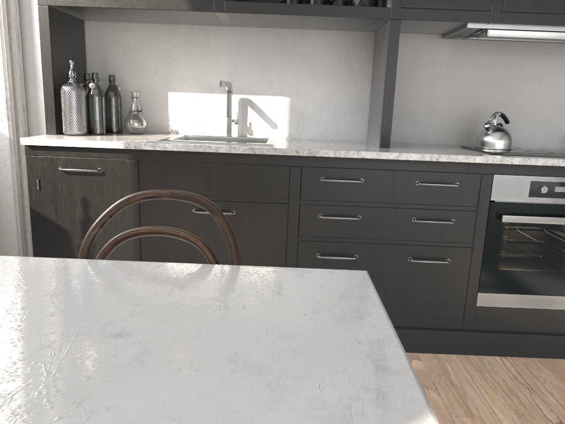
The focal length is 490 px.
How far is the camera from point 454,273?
2.27m

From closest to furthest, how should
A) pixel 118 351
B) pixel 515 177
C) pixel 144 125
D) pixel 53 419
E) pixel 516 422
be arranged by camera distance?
pixel 53 419, pixel 118 351, pixel 516 422, pixel 515 177, pixel 144 125

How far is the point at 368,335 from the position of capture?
770 millimetres

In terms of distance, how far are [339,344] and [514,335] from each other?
191 centimetres

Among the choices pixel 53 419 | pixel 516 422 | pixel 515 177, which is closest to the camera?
pixel 53 419

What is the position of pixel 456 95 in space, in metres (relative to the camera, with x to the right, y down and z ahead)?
(0.95, -0.66, 2.68)

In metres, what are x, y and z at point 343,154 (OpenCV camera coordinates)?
(0.26, -0.27, 2.12)

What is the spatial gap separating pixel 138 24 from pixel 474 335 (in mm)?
2338

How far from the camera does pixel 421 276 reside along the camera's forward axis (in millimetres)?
2270

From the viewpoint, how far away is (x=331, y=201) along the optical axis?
2199 mm

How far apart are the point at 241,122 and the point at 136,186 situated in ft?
2.58

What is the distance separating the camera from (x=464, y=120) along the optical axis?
2708 mm

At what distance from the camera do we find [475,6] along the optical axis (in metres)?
2.20

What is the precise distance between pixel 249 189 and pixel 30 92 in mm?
1459

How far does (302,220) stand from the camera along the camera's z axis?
7.28ft

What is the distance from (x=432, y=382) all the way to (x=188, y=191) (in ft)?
4.42

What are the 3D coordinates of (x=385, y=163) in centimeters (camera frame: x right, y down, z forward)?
(46, -23, 216)

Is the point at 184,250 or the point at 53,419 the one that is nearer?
the point at 53,419

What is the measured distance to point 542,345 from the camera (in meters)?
2.32

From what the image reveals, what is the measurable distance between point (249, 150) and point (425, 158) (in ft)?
2.50

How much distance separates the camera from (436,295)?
7.51 ft

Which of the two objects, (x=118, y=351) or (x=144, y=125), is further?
(x=144, y=125)

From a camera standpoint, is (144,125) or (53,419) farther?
(144,125)
